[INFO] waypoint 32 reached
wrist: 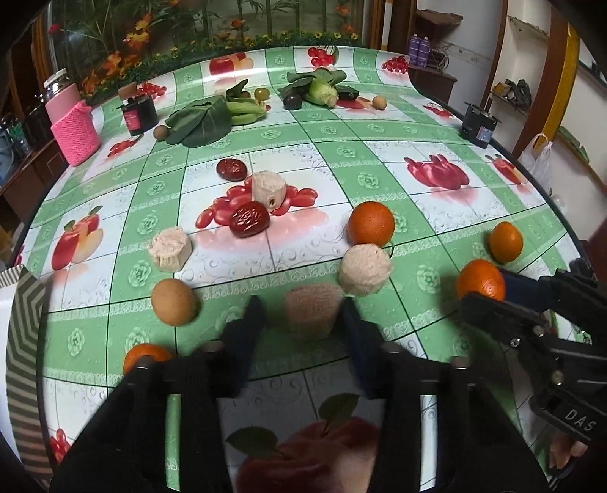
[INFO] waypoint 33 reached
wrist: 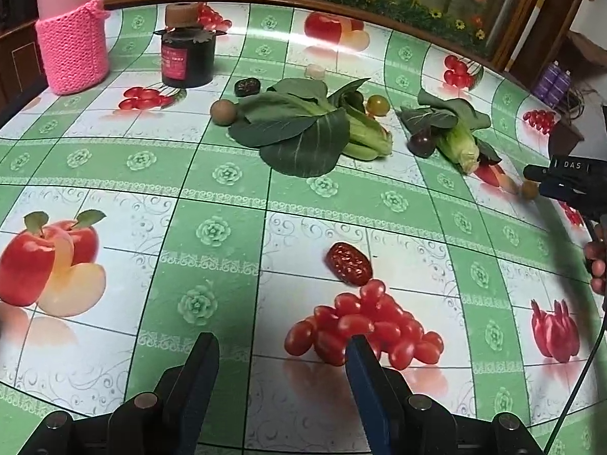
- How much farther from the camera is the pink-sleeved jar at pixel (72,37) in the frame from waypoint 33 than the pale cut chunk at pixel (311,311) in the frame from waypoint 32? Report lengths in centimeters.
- 8.7 cm.
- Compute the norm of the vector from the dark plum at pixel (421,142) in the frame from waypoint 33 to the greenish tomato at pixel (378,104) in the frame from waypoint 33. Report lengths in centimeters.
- 6.9 cm.
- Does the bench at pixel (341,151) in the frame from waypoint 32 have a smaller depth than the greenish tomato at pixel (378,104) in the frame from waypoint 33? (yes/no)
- Yes.
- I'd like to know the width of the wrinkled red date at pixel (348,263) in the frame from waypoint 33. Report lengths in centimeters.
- 2.0 cm.
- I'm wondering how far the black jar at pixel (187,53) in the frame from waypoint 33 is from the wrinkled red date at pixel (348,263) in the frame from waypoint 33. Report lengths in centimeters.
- 25.2 cm.
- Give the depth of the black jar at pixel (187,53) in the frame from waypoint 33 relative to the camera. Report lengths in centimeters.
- 24.3 cm.
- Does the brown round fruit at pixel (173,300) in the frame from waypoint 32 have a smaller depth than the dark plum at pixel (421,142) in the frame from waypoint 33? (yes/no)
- Yes.
